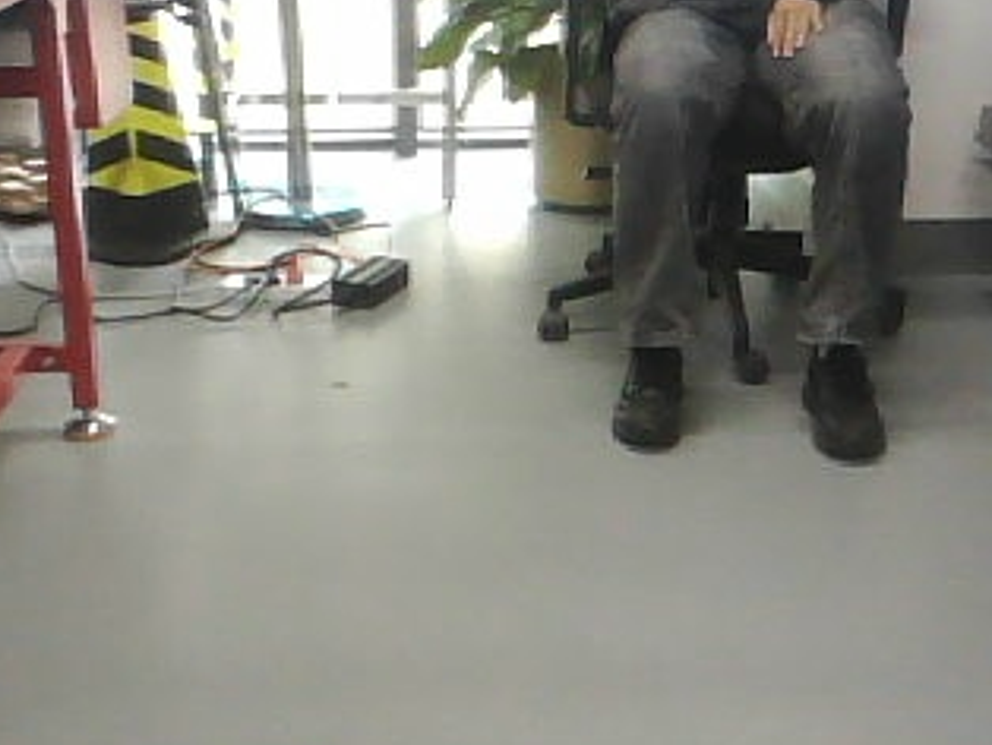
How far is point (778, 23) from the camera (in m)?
2.432
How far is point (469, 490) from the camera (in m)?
2.189
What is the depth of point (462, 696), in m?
1.746
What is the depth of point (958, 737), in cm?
164.6
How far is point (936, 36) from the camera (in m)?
2.885
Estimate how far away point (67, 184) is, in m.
2.350
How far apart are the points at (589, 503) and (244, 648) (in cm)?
59.3
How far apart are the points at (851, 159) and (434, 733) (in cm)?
113.7
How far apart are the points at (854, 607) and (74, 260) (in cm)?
126.0
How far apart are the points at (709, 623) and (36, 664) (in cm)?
79.7
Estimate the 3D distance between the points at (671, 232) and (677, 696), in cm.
85.6
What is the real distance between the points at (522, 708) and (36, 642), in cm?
59.8
